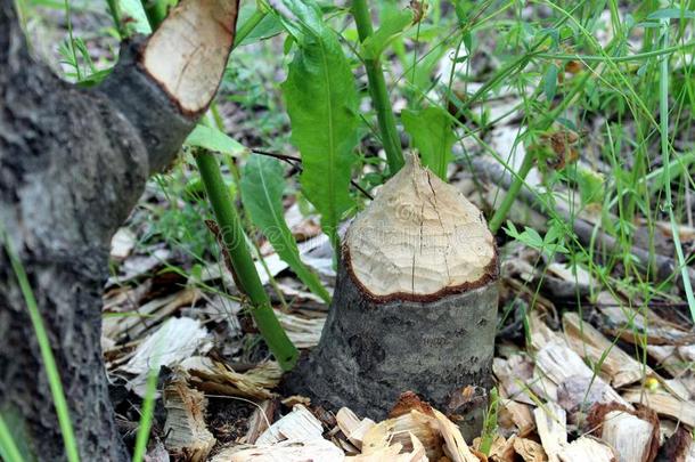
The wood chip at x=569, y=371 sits 0.90 m from the camera.
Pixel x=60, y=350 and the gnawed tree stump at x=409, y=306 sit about 0.22 m from each other.
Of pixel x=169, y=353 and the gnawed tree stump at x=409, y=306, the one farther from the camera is pixel x=169, y=353.
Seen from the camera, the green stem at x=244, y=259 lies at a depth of 0.80 m.
